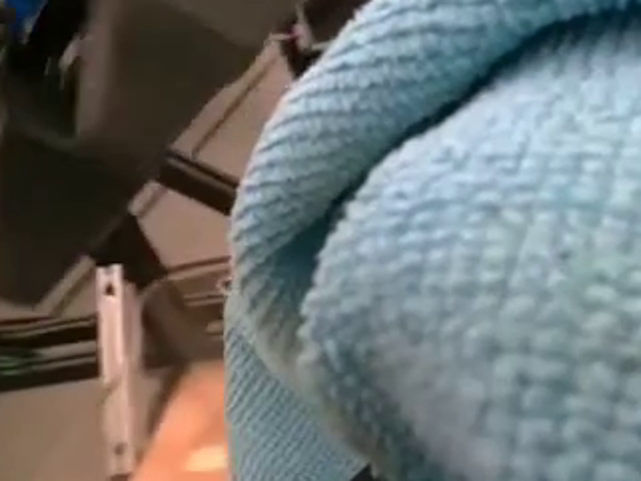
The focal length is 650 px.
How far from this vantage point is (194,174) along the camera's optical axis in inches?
17.85

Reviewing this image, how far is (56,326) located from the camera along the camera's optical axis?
65.9 cm

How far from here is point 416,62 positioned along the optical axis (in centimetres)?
7.2

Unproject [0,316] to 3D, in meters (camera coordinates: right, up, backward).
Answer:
(-0.298, -0.073, -0.688)

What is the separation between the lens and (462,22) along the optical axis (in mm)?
69

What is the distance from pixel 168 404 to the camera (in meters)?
0.525

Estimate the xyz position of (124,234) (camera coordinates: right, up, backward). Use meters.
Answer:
(-0.138, 0.004, -0.510)

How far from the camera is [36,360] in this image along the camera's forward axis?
62.8cm

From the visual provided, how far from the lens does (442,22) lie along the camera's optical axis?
7.0cm

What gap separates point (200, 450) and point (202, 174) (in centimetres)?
19.1

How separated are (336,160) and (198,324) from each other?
18.78 inches

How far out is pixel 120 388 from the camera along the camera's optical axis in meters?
0.495

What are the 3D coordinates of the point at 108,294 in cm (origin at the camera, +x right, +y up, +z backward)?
(-15.1, -4.0, -51.5)

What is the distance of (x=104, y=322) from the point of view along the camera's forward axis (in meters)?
0.507
